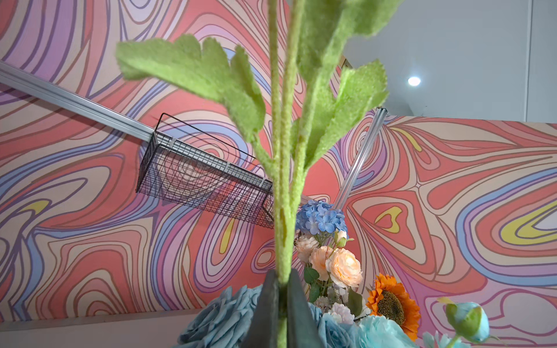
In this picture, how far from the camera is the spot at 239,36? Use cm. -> 54.5 cm
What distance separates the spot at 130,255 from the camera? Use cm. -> 52.1 cm
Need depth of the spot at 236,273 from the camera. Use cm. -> 73.0 cm
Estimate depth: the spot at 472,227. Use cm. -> 57.9 cm
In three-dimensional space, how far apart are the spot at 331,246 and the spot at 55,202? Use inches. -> 24.7 in
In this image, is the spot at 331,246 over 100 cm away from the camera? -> No
